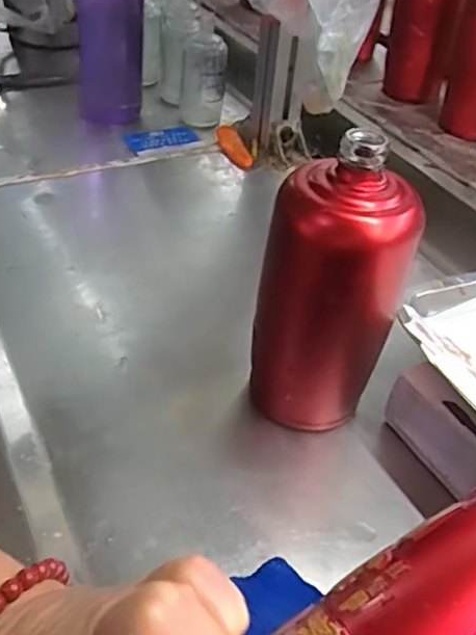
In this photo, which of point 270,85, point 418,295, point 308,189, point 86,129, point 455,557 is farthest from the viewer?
point 86,129

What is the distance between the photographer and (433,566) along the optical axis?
22.0 centimetres

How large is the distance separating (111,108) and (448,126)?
1.324 feet

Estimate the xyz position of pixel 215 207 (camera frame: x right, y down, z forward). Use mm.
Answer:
(-26, -126, 701)

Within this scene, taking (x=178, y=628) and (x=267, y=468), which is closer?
(x=178, y=628)

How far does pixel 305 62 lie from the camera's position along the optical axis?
649mm

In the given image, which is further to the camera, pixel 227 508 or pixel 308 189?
pixel 227 508

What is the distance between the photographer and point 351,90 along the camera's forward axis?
0.835 m

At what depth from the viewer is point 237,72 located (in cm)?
90.2

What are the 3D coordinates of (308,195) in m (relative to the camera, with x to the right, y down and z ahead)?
(0.038, -0.065, 0.330)

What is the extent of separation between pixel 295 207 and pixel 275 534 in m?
0.189

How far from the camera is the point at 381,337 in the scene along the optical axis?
1.223ft

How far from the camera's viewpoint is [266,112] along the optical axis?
0.665 metres

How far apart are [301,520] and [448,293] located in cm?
19.0

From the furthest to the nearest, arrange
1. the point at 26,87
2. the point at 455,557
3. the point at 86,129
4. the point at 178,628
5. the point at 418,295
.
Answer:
1. the point at 26,87
2. the point at 86,129
3. the point at 418,295
4. the point at 455,557
5. the point at 178,628

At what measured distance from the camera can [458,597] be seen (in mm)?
213

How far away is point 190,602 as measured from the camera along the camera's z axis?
0.569 feet

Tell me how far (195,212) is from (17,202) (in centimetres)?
19.6

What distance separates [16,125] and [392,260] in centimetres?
55.2

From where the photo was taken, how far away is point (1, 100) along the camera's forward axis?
2.498ft

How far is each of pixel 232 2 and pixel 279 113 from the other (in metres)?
0.490

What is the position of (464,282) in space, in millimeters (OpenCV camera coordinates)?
(166, -26, 454)

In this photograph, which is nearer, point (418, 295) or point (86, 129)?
point (418, 295)
